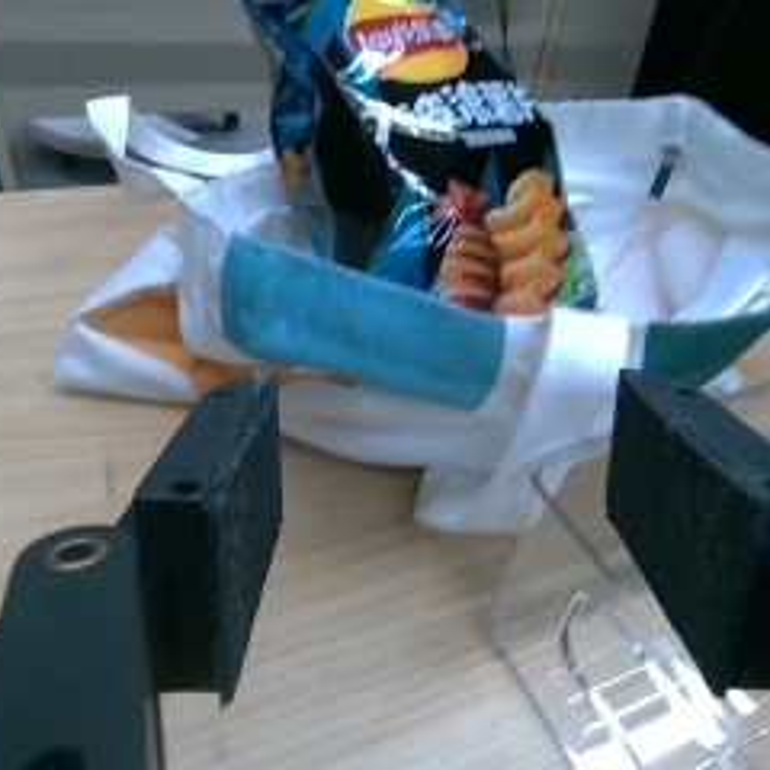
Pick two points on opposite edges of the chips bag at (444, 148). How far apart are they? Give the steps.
Real span ≈ 12.5 cm
Edges: (282, 182), (549, 126)
Apparent span = √((549 - 282)² + (182 - 126)²) = 273 px
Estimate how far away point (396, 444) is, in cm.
25.5
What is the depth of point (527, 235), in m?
0.295
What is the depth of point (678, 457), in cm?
8.4
